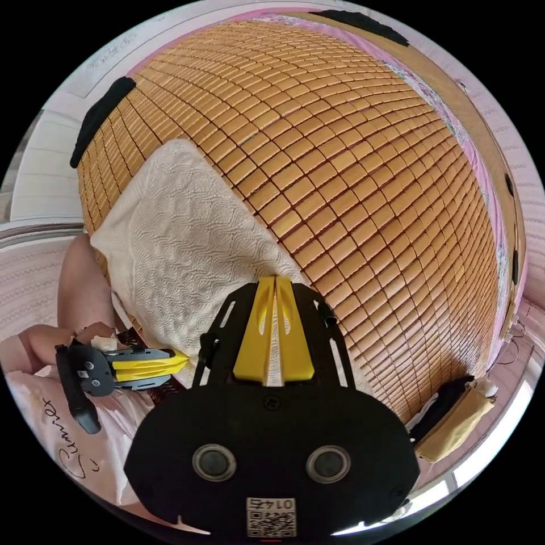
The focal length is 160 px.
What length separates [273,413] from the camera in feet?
0.135
